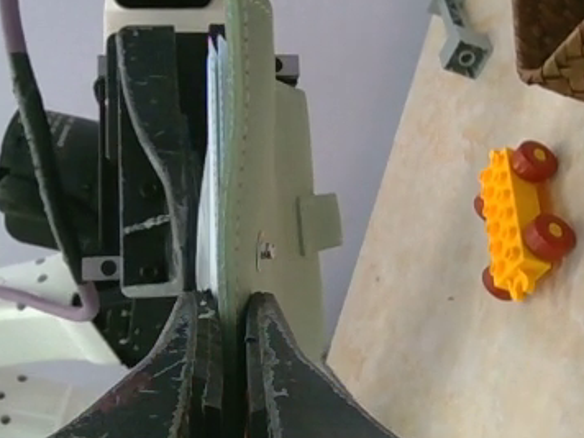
The surface at (31, 31) is further than the surface at (263, 97) by how much?
Answer:
roughly 641 mm
Is the surface at (302, 237) less than 300 mm away from where the picture was taken? Yes or no?
Answer:
yes
Which object lies further away from the lens, the surface at (237, 196) or the surface at (45, 287)?
Answer:
the surface at (45, 287)
